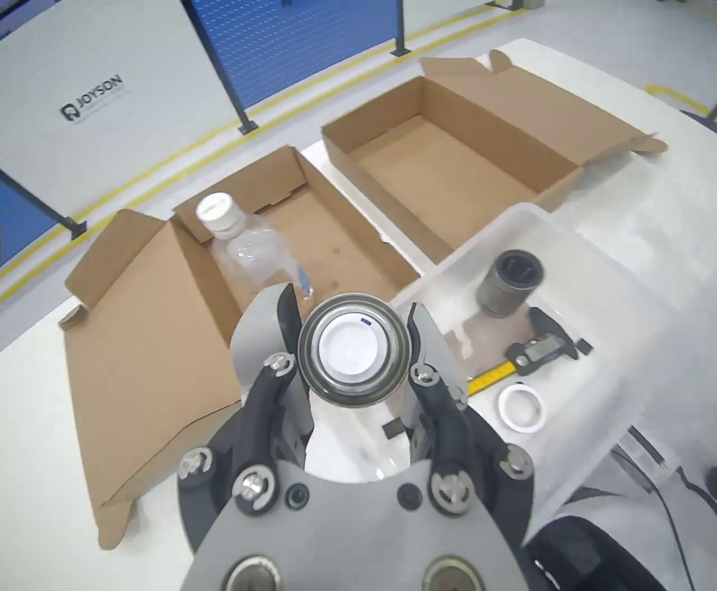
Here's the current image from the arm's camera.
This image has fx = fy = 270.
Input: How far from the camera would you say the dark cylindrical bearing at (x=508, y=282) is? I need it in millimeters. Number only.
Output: 267
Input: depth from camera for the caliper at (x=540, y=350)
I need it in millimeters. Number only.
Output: 288
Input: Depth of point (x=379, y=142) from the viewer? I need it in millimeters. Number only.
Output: 486
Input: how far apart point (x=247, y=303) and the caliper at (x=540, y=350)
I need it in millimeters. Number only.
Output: 375
